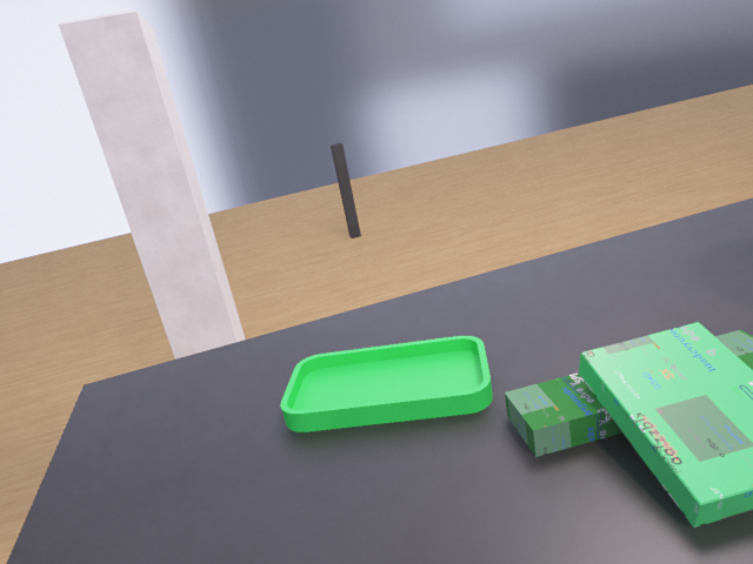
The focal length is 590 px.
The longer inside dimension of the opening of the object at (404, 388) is 104 mm.
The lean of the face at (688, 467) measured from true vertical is 76 degrees.
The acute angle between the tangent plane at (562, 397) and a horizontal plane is 0 degrees.
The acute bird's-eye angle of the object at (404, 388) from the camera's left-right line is 4 degrees.
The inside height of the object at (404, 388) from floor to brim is 8 mm.
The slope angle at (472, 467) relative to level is 0 degrees.
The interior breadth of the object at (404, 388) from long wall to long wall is 56 mm.
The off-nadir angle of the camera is 69 degrees.
